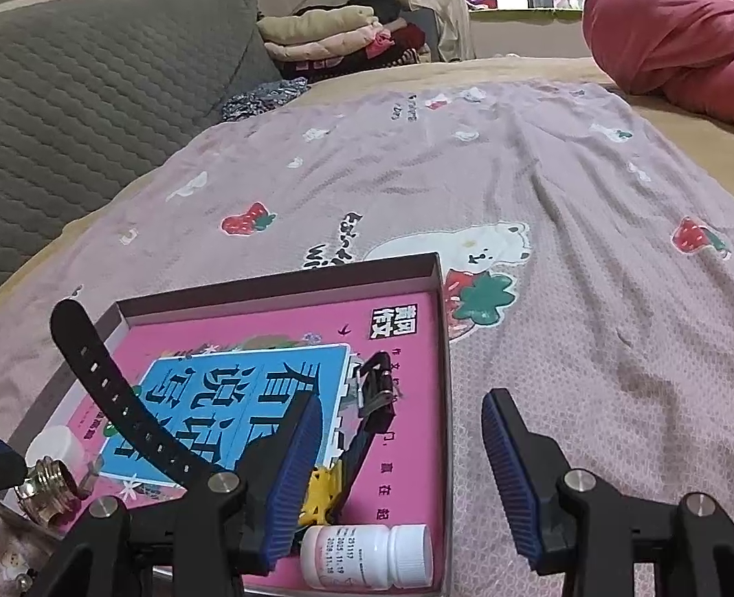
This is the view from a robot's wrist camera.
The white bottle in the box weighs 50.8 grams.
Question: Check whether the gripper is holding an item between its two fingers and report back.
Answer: No, there is nothing held between the gripper's fingers.

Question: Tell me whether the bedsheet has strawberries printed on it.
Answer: Yes, it does.

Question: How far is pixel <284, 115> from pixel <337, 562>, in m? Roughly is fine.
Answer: 1.00

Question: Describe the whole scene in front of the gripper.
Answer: A shallow open box sits on a bed covered with a pale pinkish sheet printed with strawberries and a white bear. Inside it are a pink and blue book with Chinese characters, a black strap with a yellow part, a white bottle and a shiny metallic item. Folded fabrics are piled at the back beside a grey quilted surface, and a reddish-pink bundle lies at the upper right.

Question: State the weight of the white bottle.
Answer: The white bottle weighs 50.8 grams.

